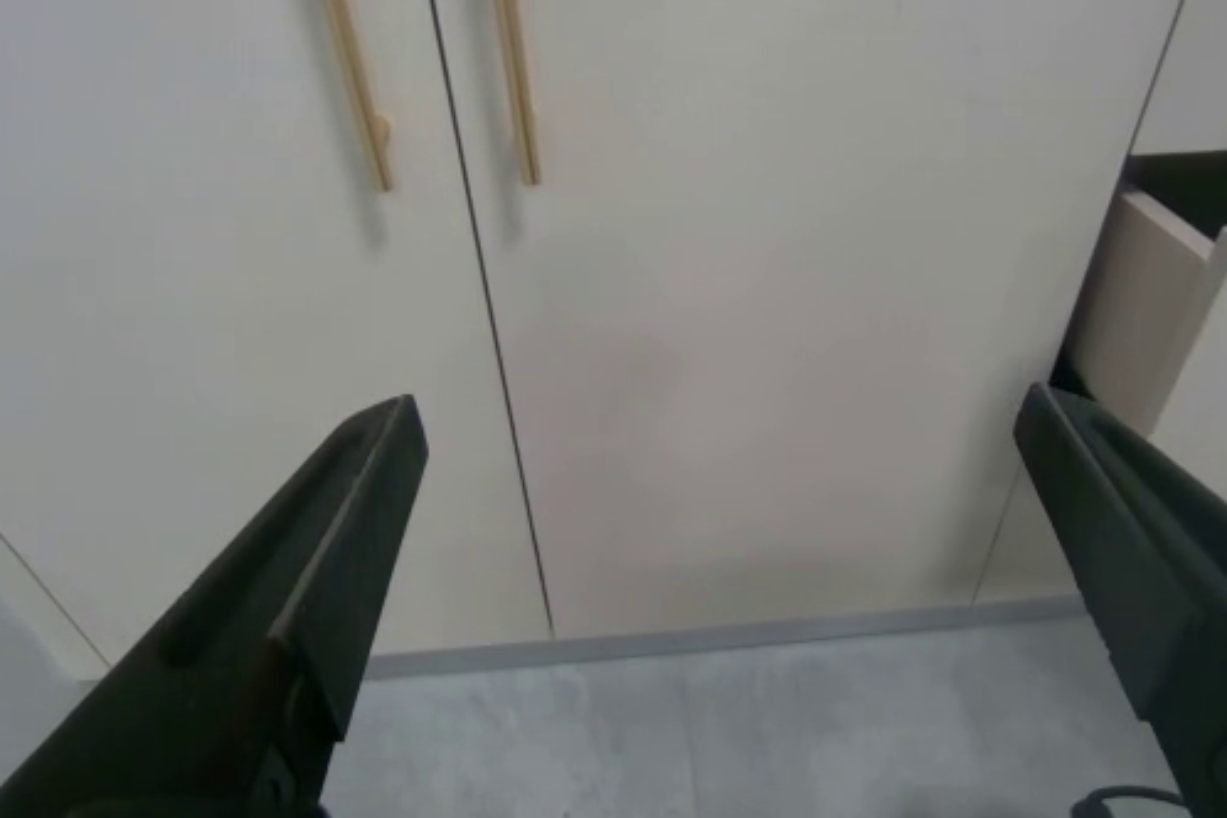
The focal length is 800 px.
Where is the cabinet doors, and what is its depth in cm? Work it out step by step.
Pixel: (740, 321)
Edge pixels: (496, 319), (1068, 319)
Apparent size = 1068 - 496 = 572 px
Real size ~ 38.3 cm
Depth = focal length * real size / apparent size = 800 * 38.3 / 572 = 53.6 cm
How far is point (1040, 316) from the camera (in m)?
0.543
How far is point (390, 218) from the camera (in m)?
0.437
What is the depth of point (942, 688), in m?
0.776
